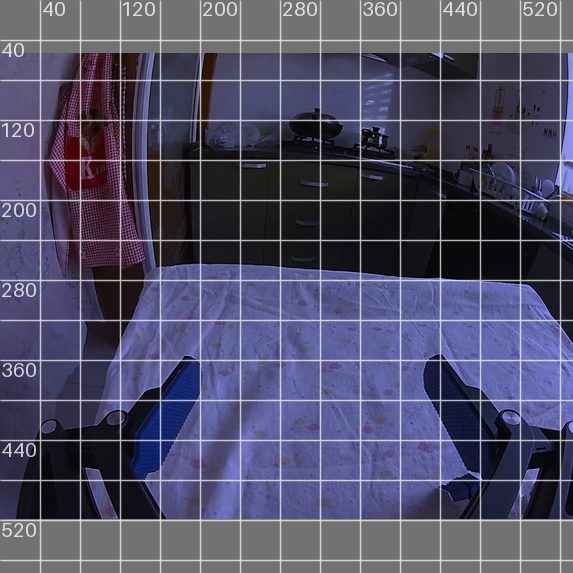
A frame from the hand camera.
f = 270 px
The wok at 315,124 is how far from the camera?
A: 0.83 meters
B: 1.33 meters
B
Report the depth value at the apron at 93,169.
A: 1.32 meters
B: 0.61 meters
B
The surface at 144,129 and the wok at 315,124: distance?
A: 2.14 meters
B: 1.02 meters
B
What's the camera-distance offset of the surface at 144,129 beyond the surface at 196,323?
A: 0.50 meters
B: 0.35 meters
B
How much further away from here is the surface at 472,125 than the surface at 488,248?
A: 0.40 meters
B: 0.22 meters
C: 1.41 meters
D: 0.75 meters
A
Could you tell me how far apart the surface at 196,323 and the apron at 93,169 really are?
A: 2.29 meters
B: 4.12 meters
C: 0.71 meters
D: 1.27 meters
C
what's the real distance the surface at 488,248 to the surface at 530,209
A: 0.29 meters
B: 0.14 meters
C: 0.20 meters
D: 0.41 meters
D
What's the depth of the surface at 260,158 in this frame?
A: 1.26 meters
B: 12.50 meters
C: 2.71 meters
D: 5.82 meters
A
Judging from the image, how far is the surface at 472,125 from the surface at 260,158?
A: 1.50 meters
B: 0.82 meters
A
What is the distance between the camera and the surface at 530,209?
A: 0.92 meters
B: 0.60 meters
A
